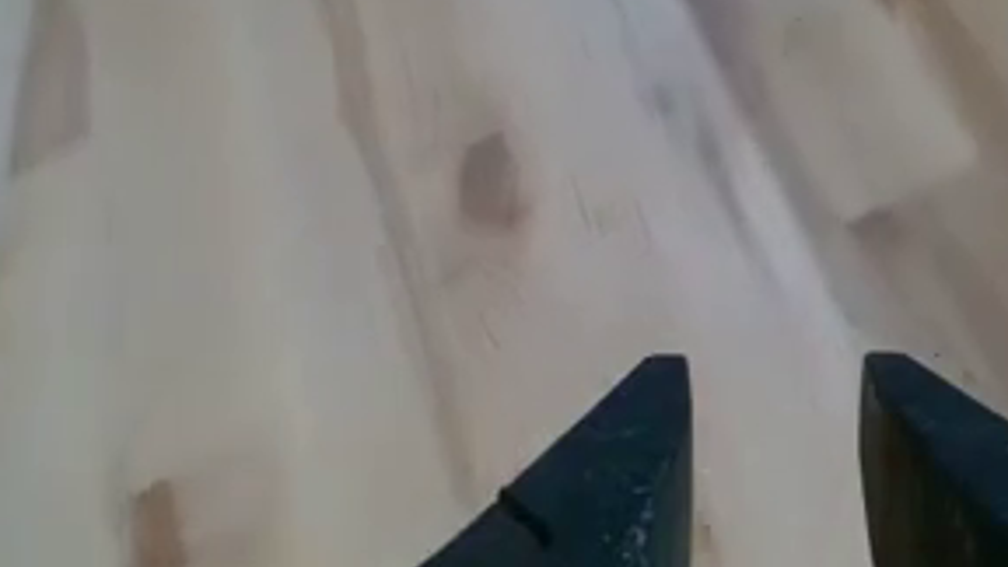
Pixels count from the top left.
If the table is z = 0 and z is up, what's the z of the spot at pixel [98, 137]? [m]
About 0.000 m

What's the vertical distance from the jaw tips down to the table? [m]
About 0.122 m

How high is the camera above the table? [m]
About 0.223 m

